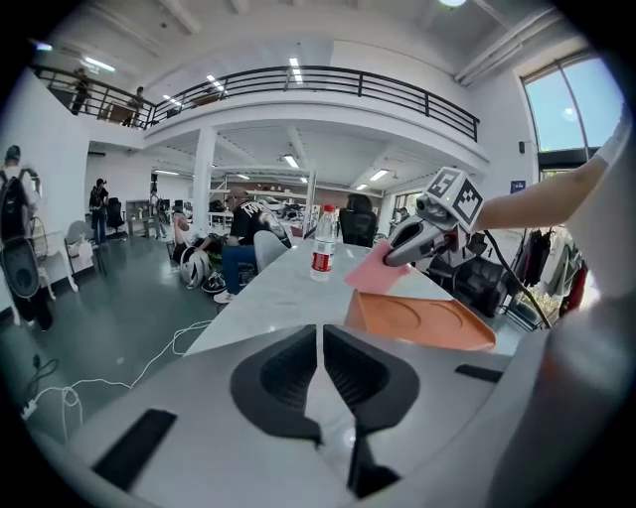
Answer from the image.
- the cloth @ x=376, y=272 depth value: 260 mm
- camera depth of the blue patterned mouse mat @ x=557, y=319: no blue patterned mouse mat in this image
